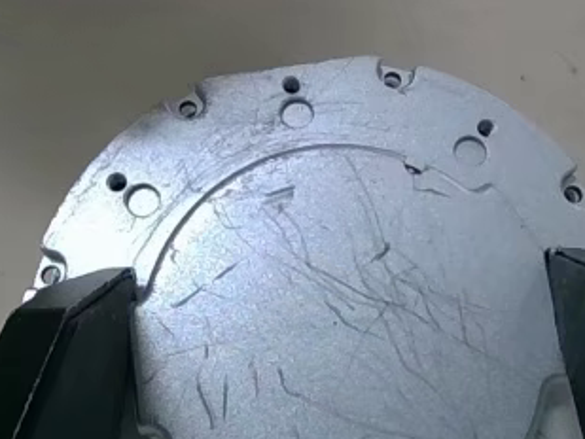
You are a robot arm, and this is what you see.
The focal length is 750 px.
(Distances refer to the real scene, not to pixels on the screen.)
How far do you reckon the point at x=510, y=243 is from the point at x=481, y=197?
It's about 0.3 inches.
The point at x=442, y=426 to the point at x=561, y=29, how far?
Around 3.3 inches, point to point.
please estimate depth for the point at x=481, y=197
It's about 4.1 inches away.
